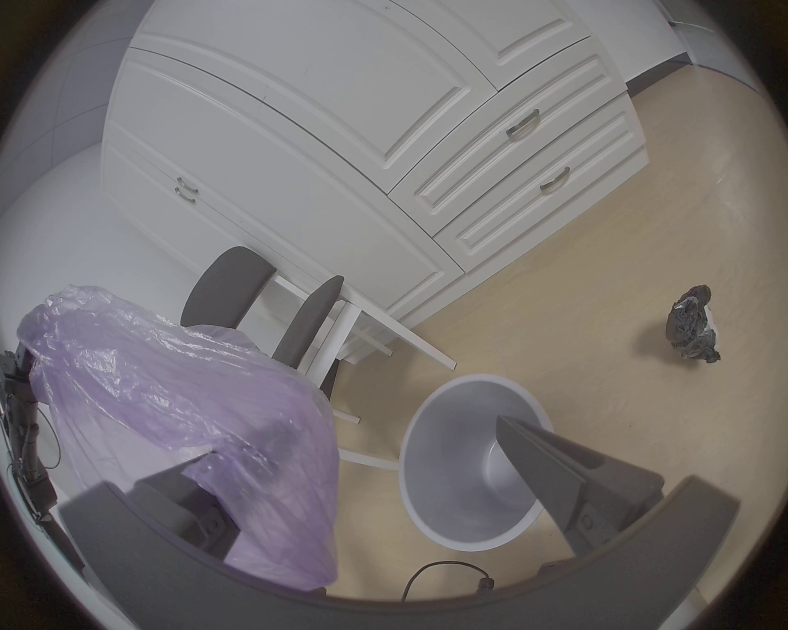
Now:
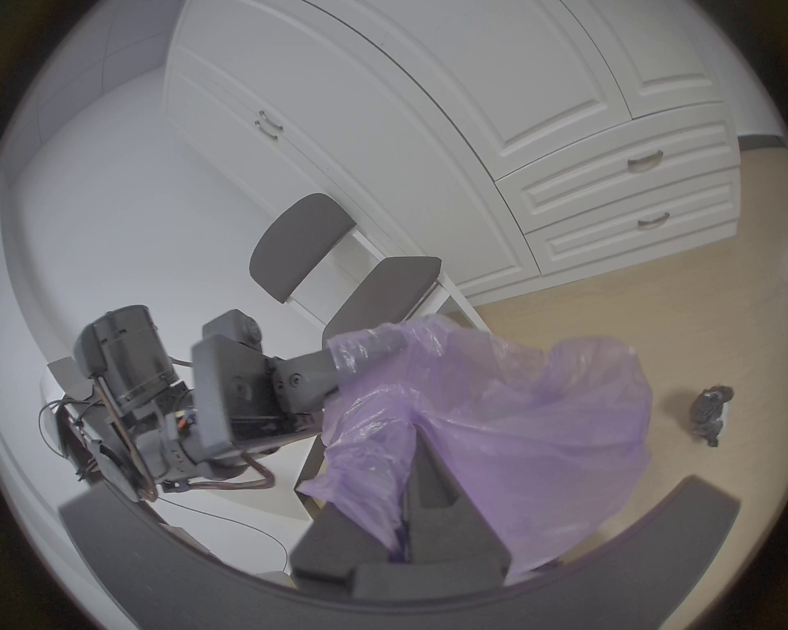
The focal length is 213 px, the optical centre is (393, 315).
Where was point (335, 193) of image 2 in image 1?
[253, 244]
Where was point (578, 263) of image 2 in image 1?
[496, 249]
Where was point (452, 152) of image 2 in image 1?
[341, 179]
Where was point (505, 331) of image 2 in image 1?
[447, 339]
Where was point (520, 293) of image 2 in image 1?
[453, 299]
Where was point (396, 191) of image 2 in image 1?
[304, 229]
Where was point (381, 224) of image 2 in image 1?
[299, 264]
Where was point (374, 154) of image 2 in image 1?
[277, 199]
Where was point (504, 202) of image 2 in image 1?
[402, 211]
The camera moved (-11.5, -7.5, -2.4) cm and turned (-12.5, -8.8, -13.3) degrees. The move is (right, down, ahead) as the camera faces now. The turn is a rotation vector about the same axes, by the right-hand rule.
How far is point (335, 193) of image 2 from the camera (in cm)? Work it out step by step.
Match in image 1: (253, 244)
Lens distortion: too large to triangulate
Estimated depth ≈ 66.3 cm
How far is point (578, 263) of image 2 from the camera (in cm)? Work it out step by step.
Match in image 1: (496, 249)
Lens distortion: too large to triangulate
Estimated depth ≈ 53.9 cm
